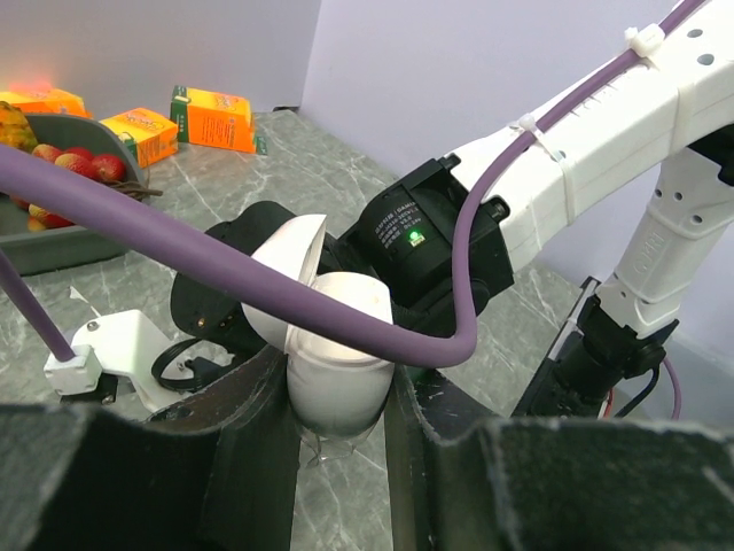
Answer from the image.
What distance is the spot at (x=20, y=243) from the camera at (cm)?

The camera is 41.4 cm from the spot at (x=20, y=243).

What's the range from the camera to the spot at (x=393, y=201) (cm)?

About 24.9 cm.

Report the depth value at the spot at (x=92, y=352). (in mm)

220 mm.

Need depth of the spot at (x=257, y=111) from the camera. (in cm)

I'd say 95.5 cm.

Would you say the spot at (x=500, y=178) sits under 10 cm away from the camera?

no

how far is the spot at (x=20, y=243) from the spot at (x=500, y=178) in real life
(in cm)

I'd say 43.3 cm.

